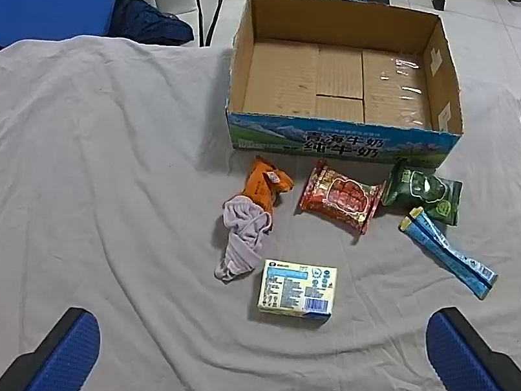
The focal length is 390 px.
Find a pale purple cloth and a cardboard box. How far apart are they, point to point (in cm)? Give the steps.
Pale purple cloth: at (246, 222), depth ≈ 50.1 cm
Cardboard box: at (347, 79), depth ≈ 65.5 cm
Offset across the image ≈ 28.5 cm
Depth offset = 65.5 - 50.1 = 15.4 cm
Distance = √(offset across the image² + depth offset²) = √(28.5² + 15.4²) = 32.4 cm
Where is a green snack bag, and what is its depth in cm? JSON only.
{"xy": [415, 187], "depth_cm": 52.8}
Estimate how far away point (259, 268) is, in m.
0.51
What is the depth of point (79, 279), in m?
0.50
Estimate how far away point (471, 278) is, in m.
0.50
